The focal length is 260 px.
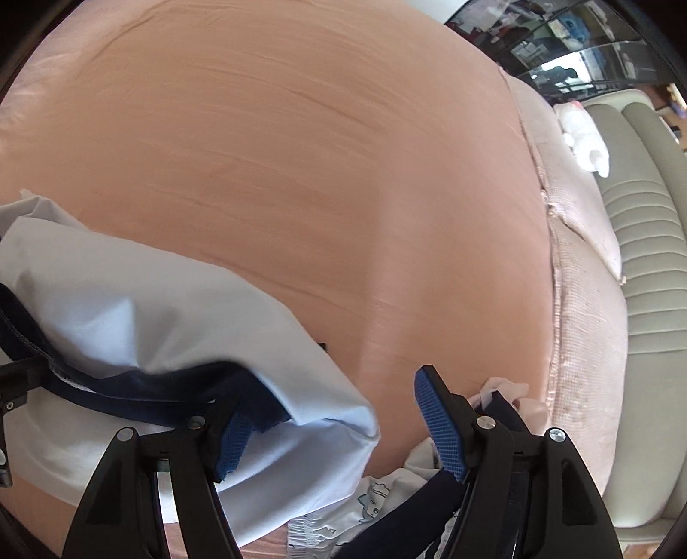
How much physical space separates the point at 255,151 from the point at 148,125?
4.40 inches

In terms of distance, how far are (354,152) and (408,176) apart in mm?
61

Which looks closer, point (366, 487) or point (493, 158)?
point (366, 487)

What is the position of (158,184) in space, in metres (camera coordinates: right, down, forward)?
(-0.140, -0.088, 0.151)

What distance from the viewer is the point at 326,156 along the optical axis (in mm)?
212

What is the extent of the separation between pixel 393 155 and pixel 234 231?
0.590 feet

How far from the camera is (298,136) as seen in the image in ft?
0.669

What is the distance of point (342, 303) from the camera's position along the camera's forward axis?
197 millimetres

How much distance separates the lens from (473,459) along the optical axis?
0.211 ft

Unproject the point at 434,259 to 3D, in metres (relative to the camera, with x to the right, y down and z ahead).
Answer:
(0.086, -0.040, 0.241)

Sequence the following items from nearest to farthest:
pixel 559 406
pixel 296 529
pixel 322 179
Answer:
1. pixel 296 529
2. pixel 322 179
3. pixel 559 406

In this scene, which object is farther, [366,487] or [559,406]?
[559,406]

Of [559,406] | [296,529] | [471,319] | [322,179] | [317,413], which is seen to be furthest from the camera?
[559,406]

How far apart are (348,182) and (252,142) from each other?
0.298ft

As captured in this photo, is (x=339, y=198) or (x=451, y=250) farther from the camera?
(x=451, y=250)

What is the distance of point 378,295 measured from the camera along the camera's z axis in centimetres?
21.0

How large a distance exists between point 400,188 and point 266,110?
15.1cm

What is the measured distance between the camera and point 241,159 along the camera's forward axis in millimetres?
181

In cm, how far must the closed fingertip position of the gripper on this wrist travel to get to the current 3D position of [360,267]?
10.1

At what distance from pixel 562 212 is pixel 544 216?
0.220 feet

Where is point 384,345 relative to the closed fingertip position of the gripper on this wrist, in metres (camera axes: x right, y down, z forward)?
(0.030, -0.002, 0.076)

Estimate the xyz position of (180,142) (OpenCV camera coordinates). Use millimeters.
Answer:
(-135, -130, 160)

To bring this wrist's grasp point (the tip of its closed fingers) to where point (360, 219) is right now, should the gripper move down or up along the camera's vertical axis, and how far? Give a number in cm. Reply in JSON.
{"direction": "up", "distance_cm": 10.4}

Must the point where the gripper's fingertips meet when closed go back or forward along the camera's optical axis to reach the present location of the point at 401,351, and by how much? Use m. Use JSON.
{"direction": "forward", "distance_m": 0.081}

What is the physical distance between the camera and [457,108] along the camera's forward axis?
13.16 inches

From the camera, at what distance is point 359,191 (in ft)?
0.719

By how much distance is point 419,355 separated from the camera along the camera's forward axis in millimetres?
217
